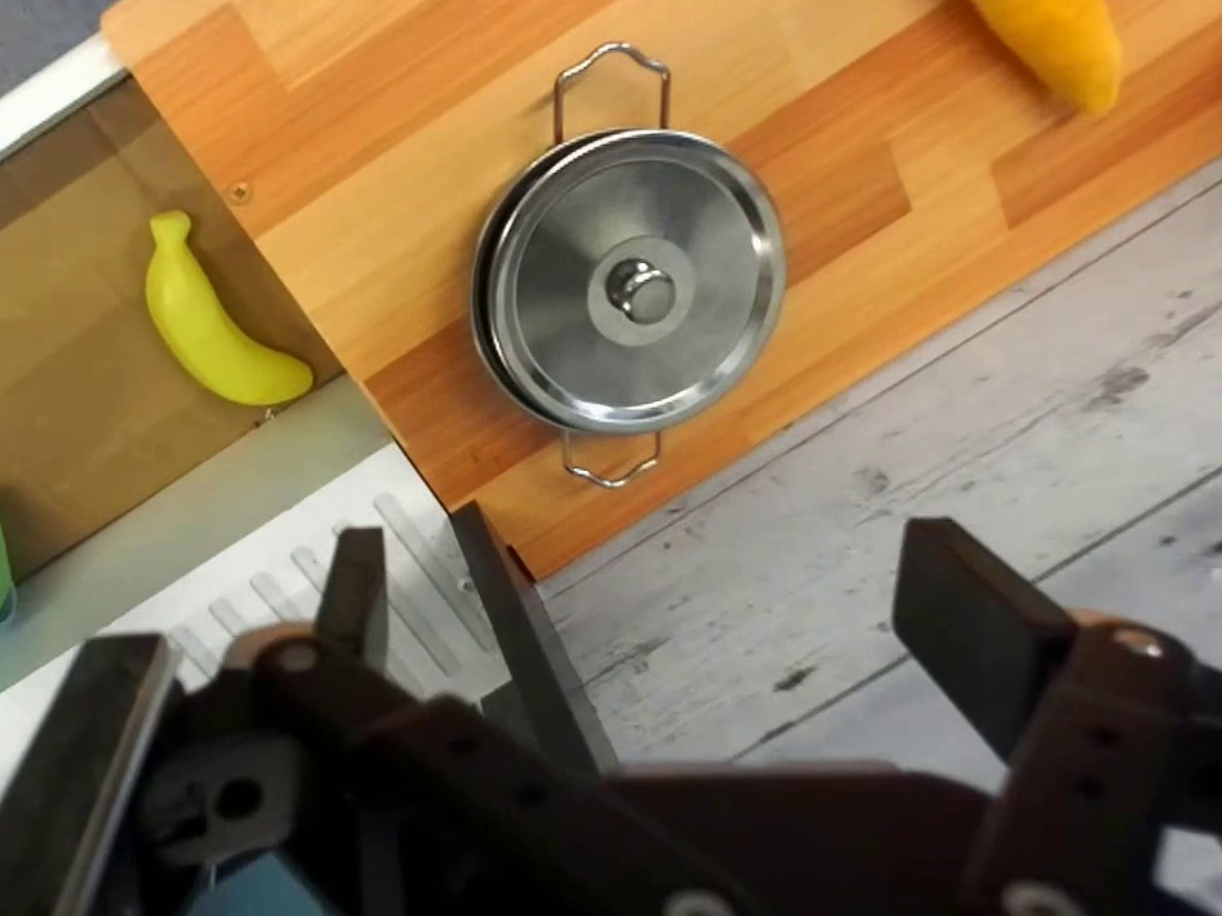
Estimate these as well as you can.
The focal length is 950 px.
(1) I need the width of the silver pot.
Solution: about 9.6 cm
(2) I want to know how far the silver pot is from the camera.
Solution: about 28.4 cm
